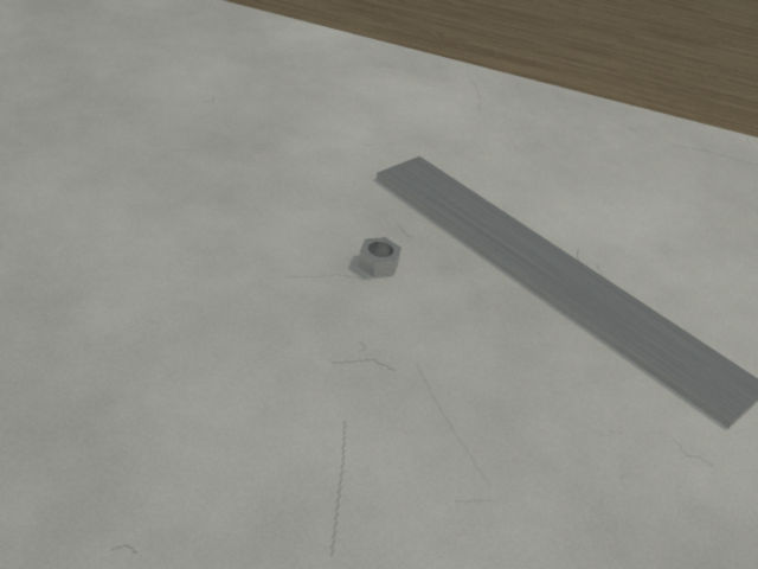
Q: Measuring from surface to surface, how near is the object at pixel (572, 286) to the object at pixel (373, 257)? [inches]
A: 1.1
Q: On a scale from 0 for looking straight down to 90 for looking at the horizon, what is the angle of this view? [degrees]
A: 51
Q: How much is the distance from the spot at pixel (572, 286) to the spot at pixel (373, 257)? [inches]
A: 2.7
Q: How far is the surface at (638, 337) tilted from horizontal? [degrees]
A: 0
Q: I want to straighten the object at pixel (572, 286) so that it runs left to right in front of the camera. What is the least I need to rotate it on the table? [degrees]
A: 47
